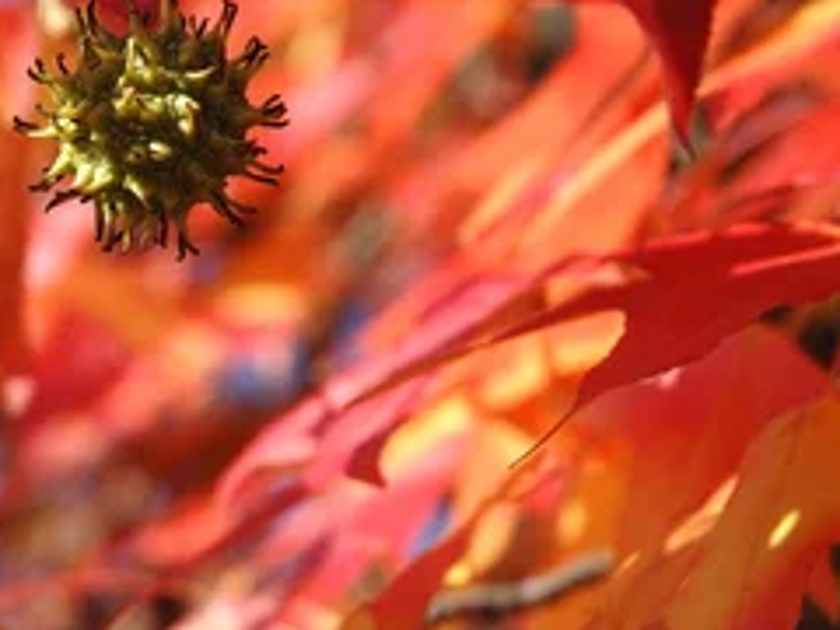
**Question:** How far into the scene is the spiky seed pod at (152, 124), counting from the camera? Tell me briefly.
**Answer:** It's roughly 43.3 centimeters from the lens.

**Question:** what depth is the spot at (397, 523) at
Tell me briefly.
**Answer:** Depth: 52.3 centimeters.

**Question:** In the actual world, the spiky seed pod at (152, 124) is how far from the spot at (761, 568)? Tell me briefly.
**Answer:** ~9.7 centimeters

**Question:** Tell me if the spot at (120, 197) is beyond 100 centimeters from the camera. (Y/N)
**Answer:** N.

